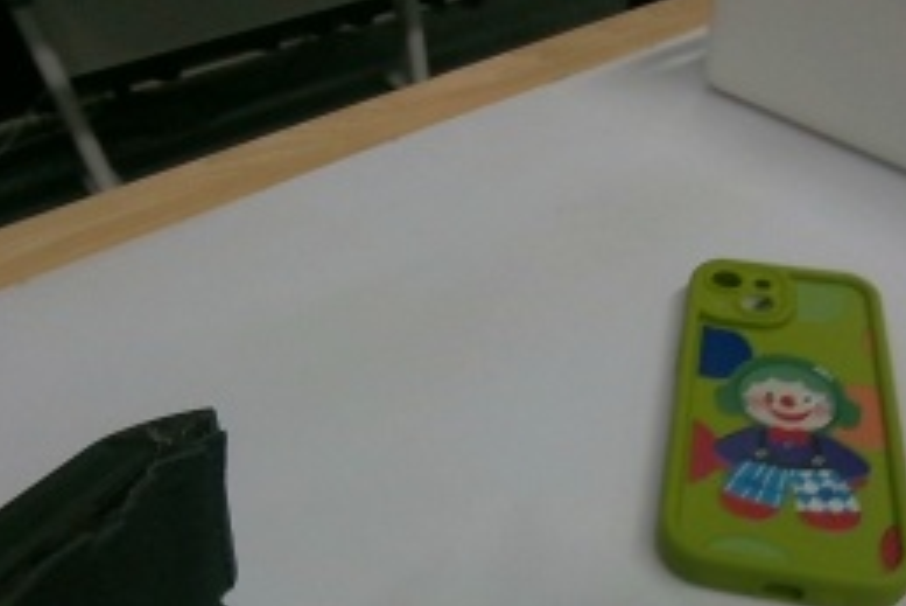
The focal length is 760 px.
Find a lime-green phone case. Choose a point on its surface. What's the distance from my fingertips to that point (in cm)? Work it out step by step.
Where the fingertips would meet: at (596, 464), depth ~ 11.4 cm
Lime-green phone case: at (785, 506), depth ~ 23.4 cm
Ahead = object depth - fingertip depth = 23.4 - 11.4 = 12.0 cm
Right of the fingertips ~ 6.9 cm
Down from the fingertips ~ 2.1 cm
Total distance = sqrt(ahead**2 + right**2 + down**2) = sqrt(12.0**2 + 6.9**2 + 2.1**2) = 14.0 cm
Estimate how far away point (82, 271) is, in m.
0.347
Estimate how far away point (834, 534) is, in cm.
22.6
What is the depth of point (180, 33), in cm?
152.4
